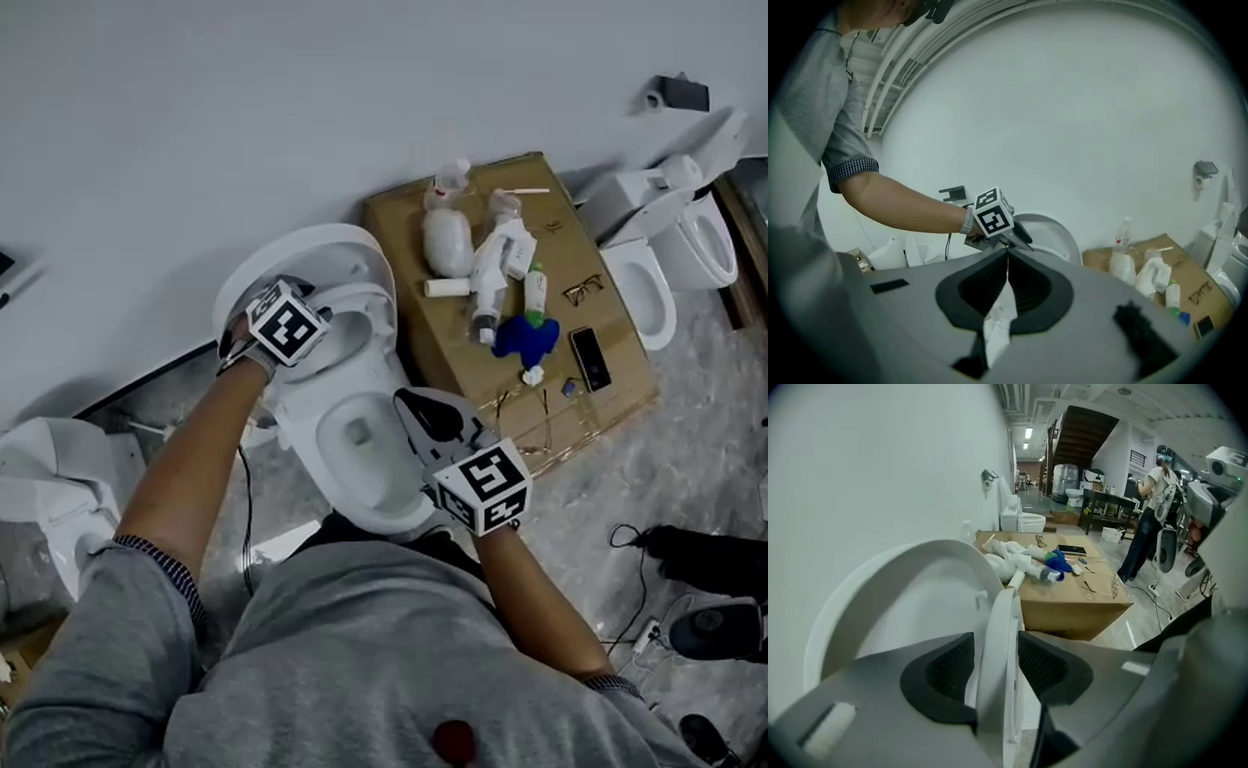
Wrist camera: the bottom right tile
viewer distance to the surface at [1068, 481] (metres): 2.756
d(the surface at [1002, 492], the raised lid @ [891, 611]) (metres): 1.693
foreground pick, the surface at [1002, 492] vs the raised lid @ [891, 611]: raised lid @ [891, 611]
depth of the surface at [1080, 567] (metres): 0.561
the surface at [1069, 486] compared to the surface at [1069, 610], nearer: surface at [1069, 610]
